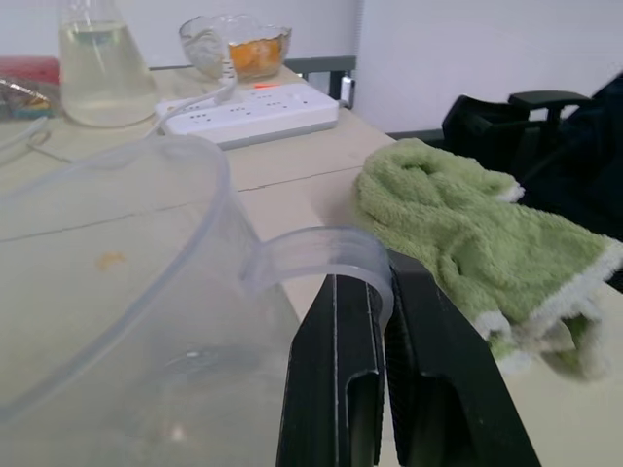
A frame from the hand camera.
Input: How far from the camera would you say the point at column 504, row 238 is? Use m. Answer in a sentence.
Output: The distance between the lens and the point at column 504, row 238 is 0.220 m.
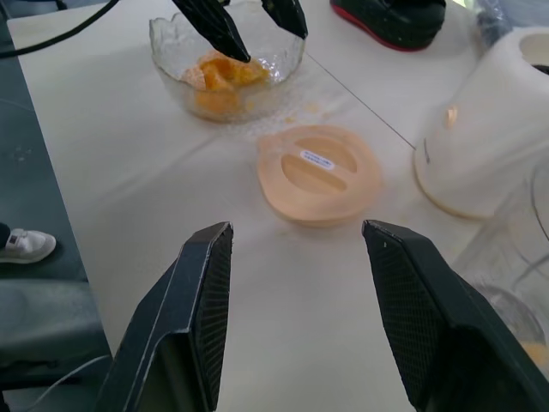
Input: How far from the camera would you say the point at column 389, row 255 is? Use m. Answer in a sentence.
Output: The distance between the lens and the point at column 389, row 255 is 0.081 m.
